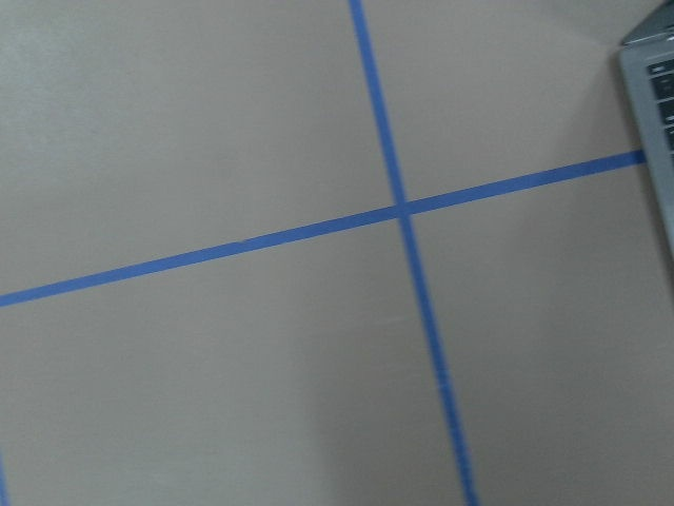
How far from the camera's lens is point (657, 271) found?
13.70 inches

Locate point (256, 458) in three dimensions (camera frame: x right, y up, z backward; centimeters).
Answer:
(-6.5, -16.4, -39.6)

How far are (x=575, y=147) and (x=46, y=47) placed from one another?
1.487 feet

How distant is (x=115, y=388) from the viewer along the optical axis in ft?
1.370

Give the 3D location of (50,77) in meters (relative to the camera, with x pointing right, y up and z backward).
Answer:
(-0.255, 0.158, -0.433)

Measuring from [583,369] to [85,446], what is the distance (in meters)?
0.411

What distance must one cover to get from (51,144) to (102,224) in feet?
0.287

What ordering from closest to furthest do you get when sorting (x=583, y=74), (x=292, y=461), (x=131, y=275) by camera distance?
1. (x=583, y=74)
2. (x=292, y=461)
3. (x=131, y=275)

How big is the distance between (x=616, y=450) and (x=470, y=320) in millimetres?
137

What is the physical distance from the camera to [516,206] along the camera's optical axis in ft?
1.198

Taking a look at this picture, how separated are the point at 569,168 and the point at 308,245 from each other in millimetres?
204

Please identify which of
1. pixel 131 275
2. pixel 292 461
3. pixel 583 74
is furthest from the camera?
pixel 131 275

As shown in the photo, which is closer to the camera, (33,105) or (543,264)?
(543,264)

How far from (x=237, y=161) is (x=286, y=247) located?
0.082 m

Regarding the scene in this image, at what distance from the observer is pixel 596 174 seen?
0.356 meters

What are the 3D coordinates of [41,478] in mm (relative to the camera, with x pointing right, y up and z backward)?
(-260, -197, -428)

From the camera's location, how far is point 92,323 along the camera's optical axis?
0.422 meters

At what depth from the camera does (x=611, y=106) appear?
13.99 inches

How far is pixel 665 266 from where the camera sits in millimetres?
347

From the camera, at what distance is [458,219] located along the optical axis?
0.372 metres

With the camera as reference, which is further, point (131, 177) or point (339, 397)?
point (131, 177)

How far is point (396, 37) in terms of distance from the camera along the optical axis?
38.2 cm

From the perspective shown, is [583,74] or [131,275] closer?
[583,74]
